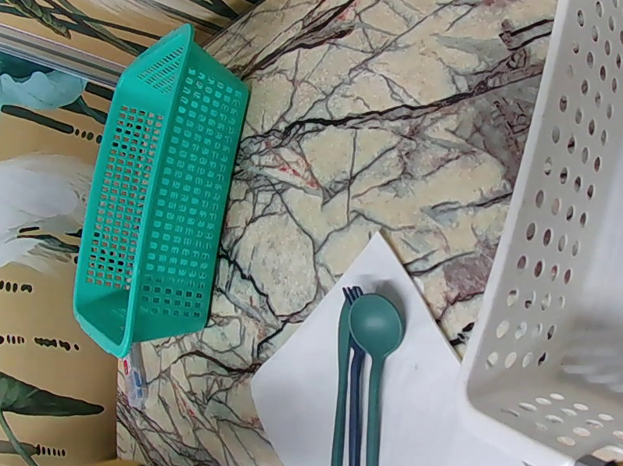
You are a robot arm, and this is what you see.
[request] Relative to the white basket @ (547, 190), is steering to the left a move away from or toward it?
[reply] away from
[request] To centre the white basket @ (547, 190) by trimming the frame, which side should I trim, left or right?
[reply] left
